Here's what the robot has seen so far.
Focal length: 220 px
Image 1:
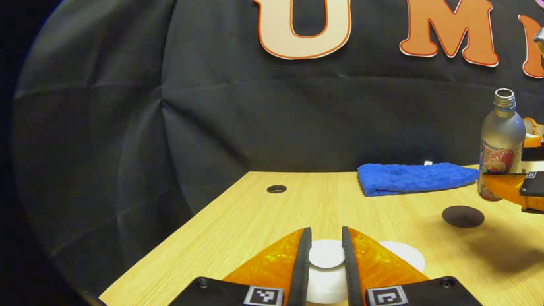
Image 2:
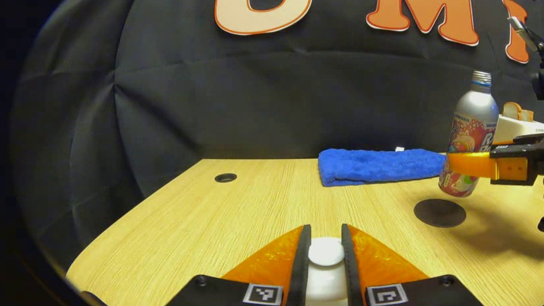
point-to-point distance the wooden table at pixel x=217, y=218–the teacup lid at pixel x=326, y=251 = 26.4 cm
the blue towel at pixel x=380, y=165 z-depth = 42.0 cm
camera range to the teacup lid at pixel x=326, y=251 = 11.2 cm
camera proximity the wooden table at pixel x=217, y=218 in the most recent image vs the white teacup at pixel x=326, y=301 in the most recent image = The white teacup
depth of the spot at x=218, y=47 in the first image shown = 58.9 cm
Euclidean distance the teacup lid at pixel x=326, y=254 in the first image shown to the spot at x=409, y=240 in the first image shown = 26.0 cm
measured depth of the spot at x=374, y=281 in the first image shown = 7.1 cm
